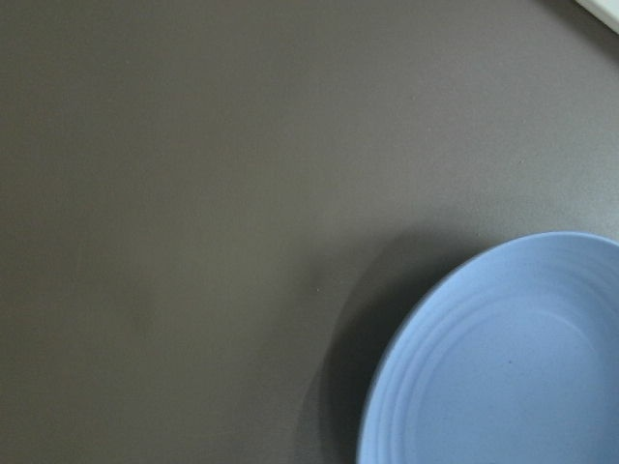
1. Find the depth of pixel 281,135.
220mm
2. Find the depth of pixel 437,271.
245mm
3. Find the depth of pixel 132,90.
201mm
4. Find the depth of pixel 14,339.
190mm
